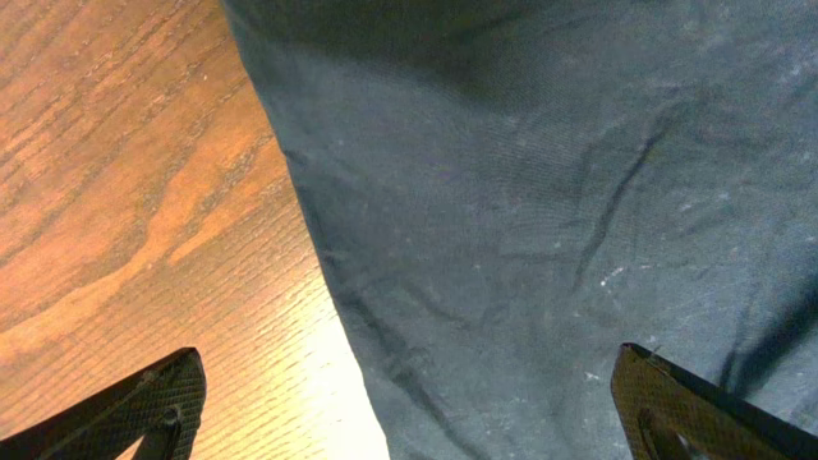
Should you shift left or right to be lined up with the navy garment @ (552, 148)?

Right

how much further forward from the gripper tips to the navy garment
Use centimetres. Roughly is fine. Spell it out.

Ten centimetres

